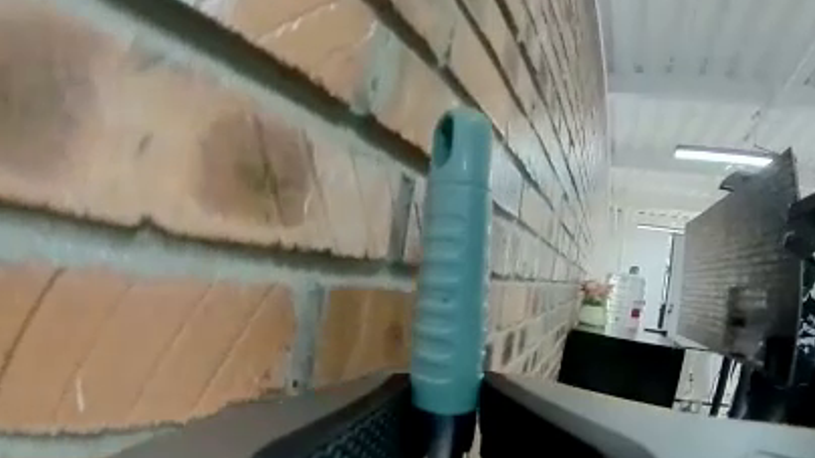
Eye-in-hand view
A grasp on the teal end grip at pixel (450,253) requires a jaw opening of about 2.2 centimetres.
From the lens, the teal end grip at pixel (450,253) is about 9.7 centimetres away.
